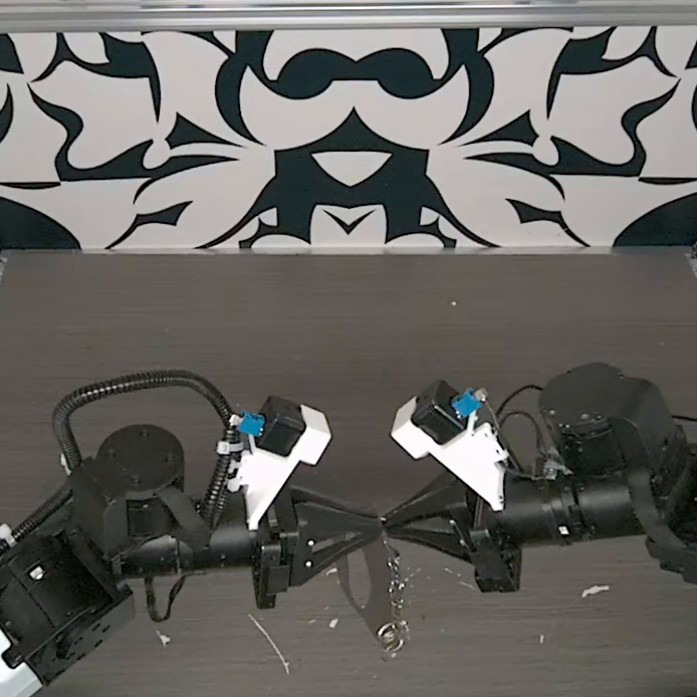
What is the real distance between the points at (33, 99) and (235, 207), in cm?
32.9
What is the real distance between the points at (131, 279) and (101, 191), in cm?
14.8
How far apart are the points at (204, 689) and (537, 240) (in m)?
0.848
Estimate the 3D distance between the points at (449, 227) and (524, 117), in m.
0.224
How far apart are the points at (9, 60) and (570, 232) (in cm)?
88.7
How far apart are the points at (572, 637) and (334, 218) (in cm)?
69.9
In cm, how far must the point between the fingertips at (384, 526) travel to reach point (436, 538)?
4.3
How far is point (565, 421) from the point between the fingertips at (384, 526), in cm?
19.4
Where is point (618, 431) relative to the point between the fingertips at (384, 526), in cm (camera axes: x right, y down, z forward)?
12.8, -9.4, -14.2
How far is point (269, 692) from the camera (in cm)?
81.5
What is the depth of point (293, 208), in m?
1.215
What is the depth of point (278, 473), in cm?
53.6
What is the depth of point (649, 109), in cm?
108.2
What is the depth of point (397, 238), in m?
1.256
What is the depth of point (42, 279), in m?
1.219
